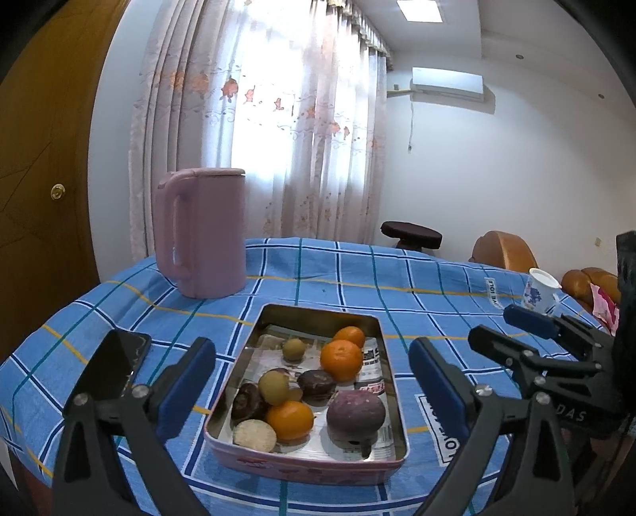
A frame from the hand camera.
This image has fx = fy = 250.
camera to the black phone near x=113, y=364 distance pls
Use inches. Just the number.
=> 7.8
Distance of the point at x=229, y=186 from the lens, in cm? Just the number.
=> 34.6
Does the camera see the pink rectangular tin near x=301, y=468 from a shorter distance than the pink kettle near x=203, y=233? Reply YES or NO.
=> YES
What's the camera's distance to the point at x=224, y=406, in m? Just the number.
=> 0.179
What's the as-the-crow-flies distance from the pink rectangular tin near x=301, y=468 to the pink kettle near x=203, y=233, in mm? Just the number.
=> 336
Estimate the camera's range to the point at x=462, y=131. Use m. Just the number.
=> 1.865
